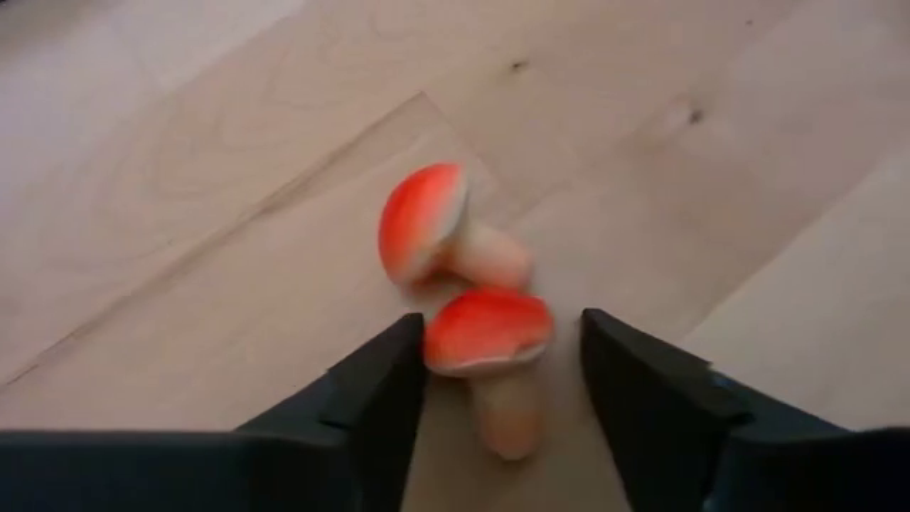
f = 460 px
Question: Please estimate the real-world length of the red cap @ [428, 199], taking its longest visible dimension.
[1] 2.6 cm
[2] 1.3 cm
[3] 0.6 cm
Answer: 1

Question: Tell me the distance between the red cap @ [428, 199] and the red-capped toy mushroom @ [491, 329].
[1] 5.1 cm
[2] 2.9 cm
Answer: 2

